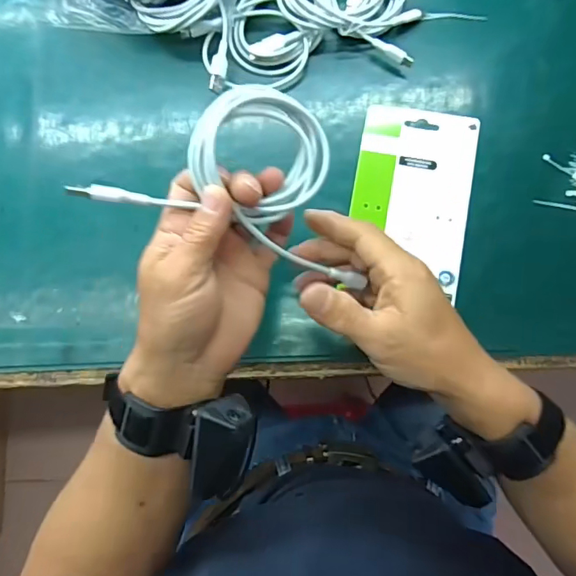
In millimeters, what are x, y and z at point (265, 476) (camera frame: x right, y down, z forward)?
(-23, 193, 489)

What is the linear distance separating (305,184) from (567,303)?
26.5 cm

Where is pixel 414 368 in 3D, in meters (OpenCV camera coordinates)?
(0.077, 0.049, 0.291)

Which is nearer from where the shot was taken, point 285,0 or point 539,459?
point 539,459

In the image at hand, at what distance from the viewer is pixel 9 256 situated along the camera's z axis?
1.384 feet

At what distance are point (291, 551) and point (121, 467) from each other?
0.411ft

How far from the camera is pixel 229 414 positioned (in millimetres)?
289

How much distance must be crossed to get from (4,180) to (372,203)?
333 mm

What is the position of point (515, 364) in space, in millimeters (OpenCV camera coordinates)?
(192, 64, 402)

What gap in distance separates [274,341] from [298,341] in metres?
0.023

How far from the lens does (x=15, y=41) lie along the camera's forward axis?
45.2 centimetres

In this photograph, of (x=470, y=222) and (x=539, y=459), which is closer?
(x=539, y=459)

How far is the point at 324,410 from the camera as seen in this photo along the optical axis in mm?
1036

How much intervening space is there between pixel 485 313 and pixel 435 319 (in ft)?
0.447

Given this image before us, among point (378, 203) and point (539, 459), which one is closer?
point (539, 459)

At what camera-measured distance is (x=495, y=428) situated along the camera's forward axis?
0.304m

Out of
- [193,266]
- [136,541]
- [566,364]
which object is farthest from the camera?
[566,364]

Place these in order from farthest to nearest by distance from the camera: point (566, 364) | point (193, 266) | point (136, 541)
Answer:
point (566, 364), point (136, 541), point (193, 266)

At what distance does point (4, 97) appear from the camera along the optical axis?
442mm

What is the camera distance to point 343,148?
0.426 m

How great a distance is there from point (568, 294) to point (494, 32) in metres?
0.242

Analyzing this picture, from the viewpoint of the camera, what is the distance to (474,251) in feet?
1.343

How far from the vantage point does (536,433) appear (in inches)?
11.63
